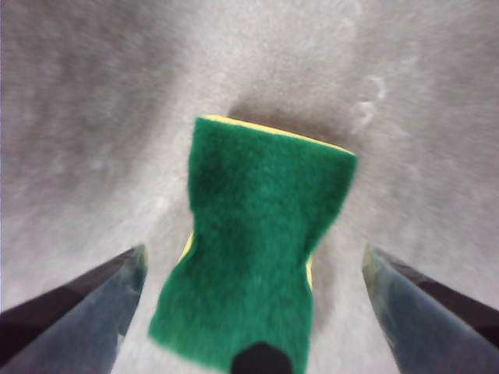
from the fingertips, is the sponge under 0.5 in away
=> No.
